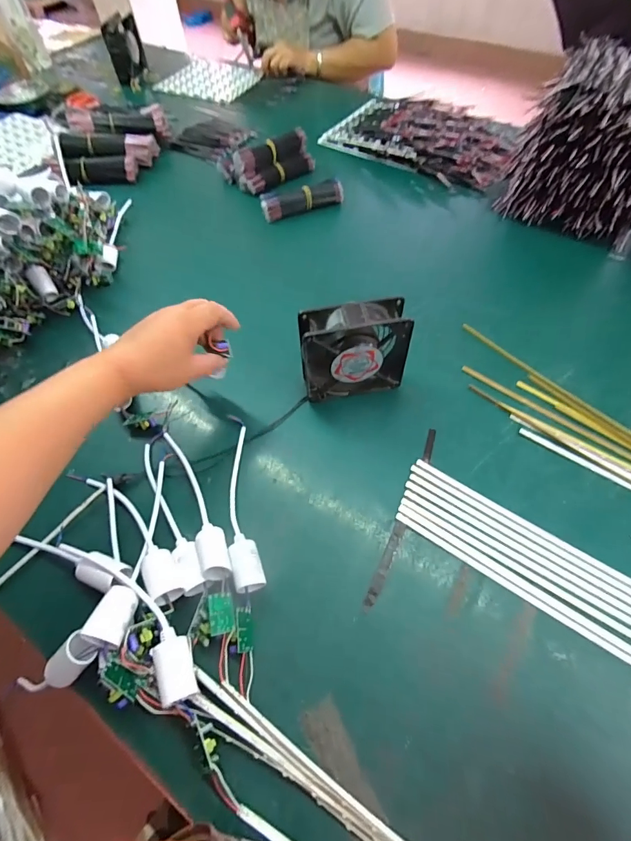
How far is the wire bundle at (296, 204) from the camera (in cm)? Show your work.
Edges: (262, 211), (342, 189)
Physical size ≈ 15.0 cm
Size in pixels = sqrt((342 - 262)^2 + (211 - 189)^2) = 83 px
Focal length ≈ 410 px
Distance from the camera = focal length * physical size / size in pixels = 410 * 15.0 / 83 = 74.1 cm
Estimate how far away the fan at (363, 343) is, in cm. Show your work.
Edges: (300, 350), (413, 330)
Physical size ≈ 13.4 cm
Size in pixels = sqrt((413 - 300)^2 + (350 - 330)^2) = 115 px
Distance from the camera = focal length * physical size / size in pixels = 410 * 13.4 / 115 = 47.8 cm
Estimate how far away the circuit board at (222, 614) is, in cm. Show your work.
Edges: (219, 592), (223, 635)
Physical size ≈ 3.8 cm
Size in pixels = sqrt((223 - 219)^2 + (635 - 592)^2) = 43 px
Distance from the camera = focal length * physical size / size in pixels = 410 * 3.8 / 43 = 36.2 cm
